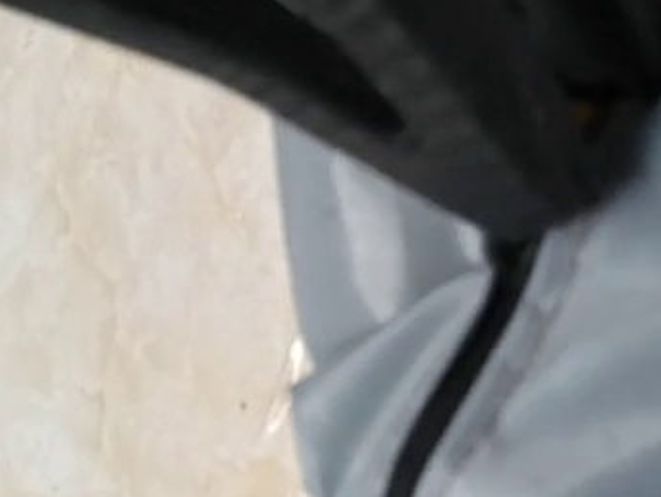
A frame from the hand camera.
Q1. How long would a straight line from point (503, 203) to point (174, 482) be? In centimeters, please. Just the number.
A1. 20

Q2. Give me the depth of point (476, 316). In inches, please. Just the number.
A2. 4

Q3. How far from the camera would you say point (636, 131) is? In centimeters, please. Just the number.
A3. 9

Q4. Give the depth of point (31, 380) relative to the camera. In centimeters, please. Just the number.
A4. 30

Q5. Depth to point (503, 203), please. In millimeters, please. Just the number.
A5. 86

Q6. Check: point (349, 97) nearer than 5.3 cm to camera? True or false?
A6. false

